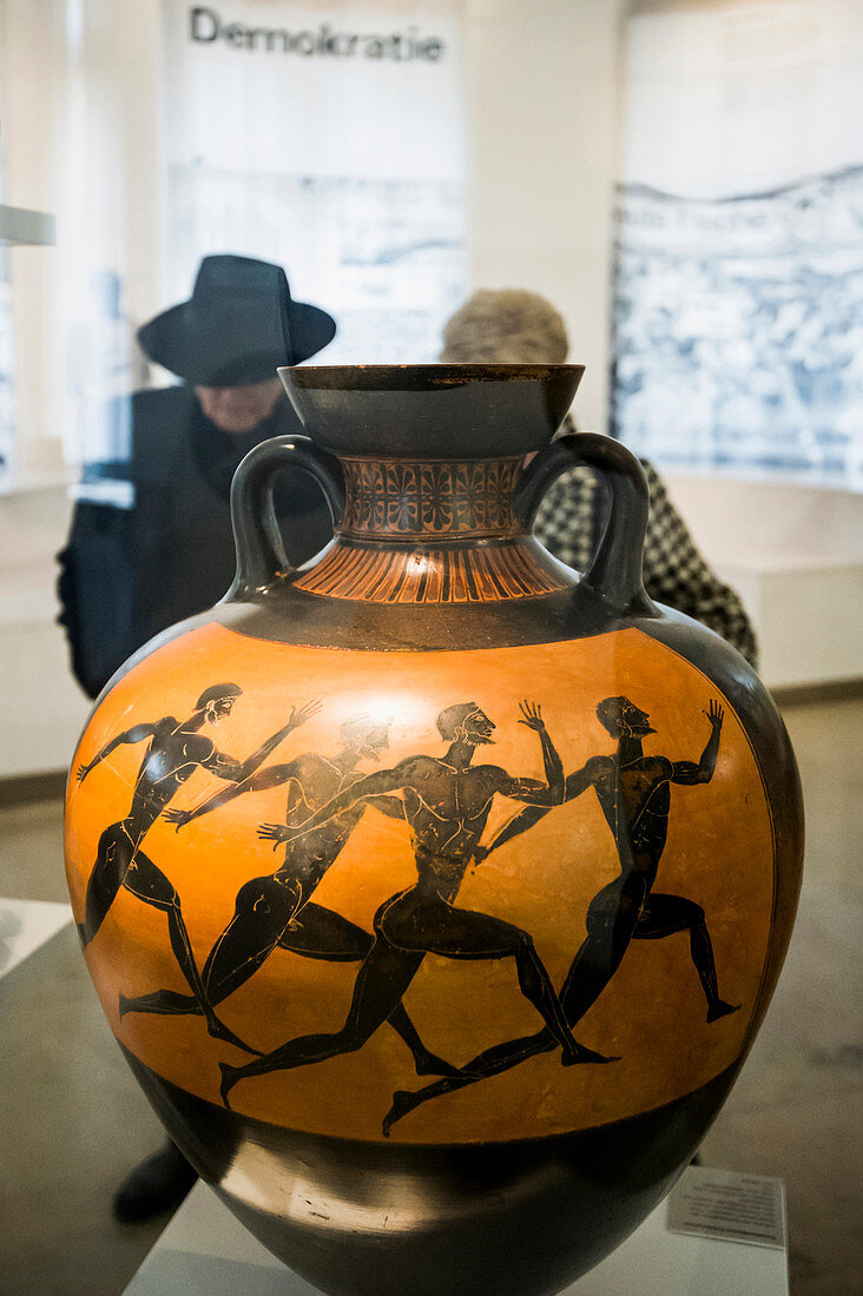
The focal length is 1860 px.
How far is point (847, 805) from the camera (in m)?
4.147
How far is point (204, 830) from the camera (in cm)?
232.7
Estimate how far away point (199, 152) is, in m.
3.348
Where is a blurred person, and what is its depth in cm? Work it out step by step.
Position in the image: (189, 515)
Opposite edges: (117, 1215), (221, 256)
Apparent size = sqrt((221 - 117)^2 + (1215 - 256)^2) = 965 px
Actual size ≈ 172.4 cm
Depth = focal length * actual size / apparent size = 1860 * 172.4 / 965 = 332.3 cm
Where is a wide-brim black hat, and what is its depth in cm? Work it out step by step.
Position in the image: (236, 325)
Opposite edges: (140, 341), (330, 315)
Apparent size = sqrt((330 - 140)^2 + (341 - 315)^2) = 192 px
Actual size ≈ 33.5 cm
Depth = focal length * actual size / apparent size = 1860 * 33.5 / 192 = 324.5 cm
